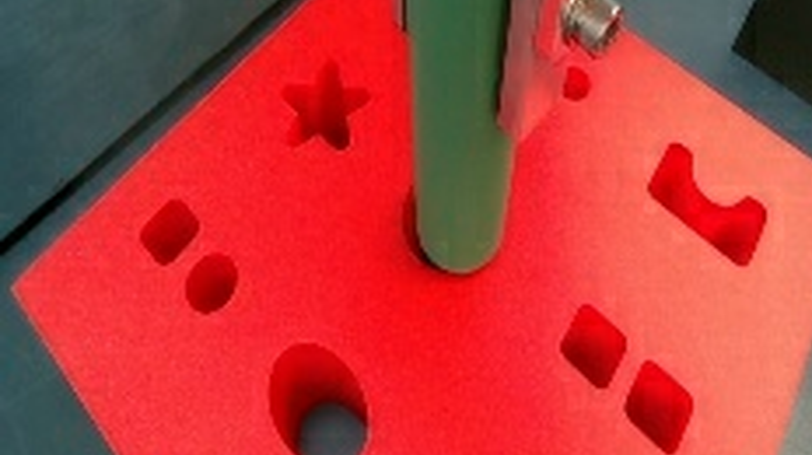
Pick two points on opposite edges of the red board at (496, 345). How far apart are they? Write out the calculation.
True span ≈ 24.5 cm
Edge pixels: (110, 196), (775, 454)
Span in the image = √((775 - 110)² + (454 - 196)²) = 713 px
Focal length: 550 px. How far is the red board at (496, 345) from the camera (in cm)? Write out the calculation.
Depth = focal length · true span / span in the image = 550 · 24.5 / 713 = 18.9 cm
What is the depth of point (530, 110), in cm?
13.3
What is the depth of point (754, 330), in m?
0.19
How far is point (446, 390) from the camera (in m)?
0.18
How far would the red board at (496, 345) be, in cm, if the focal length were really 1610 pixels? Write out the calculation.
Depth = focal length · true span / span in the image = 1610 · 24.5 / 713 = 55.3 cm
